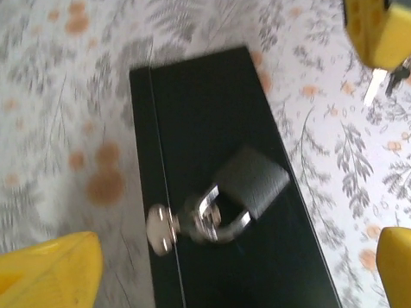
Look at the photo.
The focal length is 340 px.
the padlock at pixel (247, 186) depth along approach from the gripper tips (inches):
2.7
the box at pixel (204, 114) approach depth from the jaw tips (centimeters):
12.1
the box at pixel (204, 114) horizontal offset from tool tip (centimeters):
2.0 left
